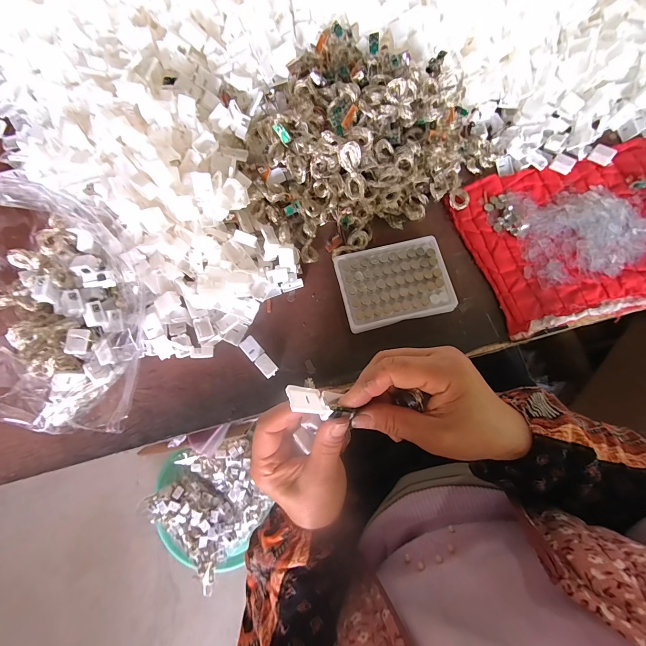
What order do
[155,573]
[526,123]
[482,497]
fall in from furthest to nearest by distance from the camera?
[155,573]
[526,123]
[482,497]

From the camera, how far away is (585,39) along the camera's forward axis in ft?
1.333

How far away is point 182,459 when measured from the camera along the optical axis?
0.835 metres

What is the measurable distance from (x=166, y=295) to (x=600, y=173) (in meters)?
0.592

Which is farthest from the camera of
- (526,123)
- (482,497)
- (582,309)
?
(526,123)

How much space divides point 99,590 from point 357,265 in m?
1.301

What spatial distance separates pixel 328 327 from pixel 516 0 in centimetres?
46.5

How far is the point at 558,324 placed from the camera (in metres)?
0.377

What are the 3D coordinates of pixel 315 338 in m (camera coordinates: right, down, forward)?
(-0.009, 0.020, 0.385)

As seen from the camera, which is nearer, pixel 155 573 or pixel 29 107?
pixel 29 107

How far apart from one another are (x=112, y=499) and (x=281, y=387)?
3.369 ft

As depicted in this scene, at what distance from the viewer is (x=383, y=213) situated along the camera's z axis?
407 millimetres

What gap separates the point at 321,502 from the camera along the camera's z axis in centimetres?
24.6

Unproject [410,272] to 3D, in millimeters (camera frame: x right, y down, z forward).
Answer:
(106, -62, 378)

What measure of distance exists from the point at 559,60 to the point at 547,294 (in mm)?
319

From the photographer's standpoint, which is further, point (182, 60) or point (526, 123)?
point (526, 123)

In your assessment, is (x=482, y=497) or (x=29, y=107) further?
(x=29, y=107)

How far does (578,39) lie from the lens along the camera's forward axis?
0.410m

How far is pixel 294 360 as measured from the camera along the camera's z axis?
1.238ft

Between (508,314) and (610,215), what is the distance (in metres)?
0.192

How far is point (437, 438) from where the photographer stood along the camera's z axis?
0.212m

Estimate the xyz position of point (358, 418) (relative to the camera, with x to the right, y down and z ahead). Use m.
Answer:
(0.026, 0.069, 0.224)

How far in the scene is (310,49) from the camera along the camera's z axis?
15.02 inches
